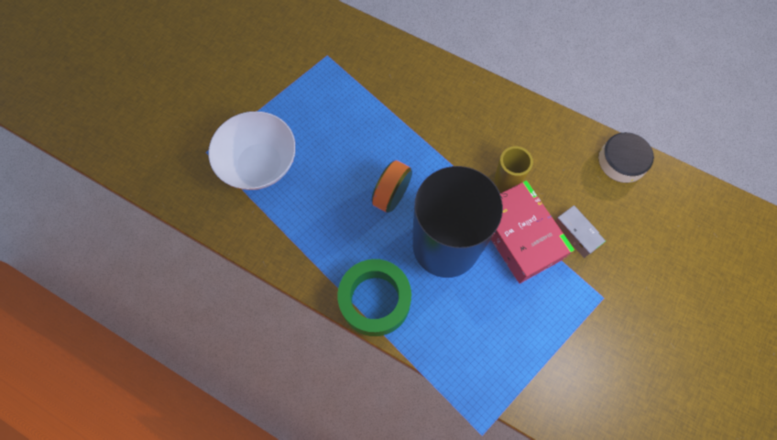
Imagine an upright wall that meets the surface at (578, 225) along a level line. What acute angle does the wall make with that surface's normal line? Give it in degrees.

0°

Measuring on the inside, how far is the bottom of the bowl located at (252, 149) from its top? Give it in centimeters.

5 cm

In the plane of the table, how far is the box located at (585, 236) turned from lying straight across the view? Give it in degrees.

54°

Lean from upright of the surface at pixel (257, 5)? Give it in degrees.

90°

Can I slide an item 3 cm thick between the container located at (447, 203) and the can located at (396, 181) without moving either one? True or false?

true

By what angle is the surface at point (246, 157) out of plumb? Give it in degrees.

89°

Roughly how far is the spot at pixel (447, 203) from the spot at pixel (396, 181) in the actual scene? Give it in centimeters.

9 cm

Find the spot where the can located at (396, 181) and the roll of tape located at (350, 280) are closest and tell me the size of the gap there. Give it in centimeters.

8 cm

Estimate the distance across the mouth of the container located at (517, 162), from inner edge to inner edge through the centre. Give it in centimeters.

5 cm

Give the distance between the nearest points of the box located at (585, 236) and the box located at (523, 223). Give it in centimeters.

2 cm

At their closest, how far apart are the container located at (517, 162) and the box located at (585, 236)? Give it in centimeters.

8 cm

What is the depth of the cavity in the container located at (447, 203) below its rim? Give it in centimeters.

18 cm

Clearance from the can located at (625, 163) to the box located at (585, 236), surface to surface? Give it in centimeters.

10 cm

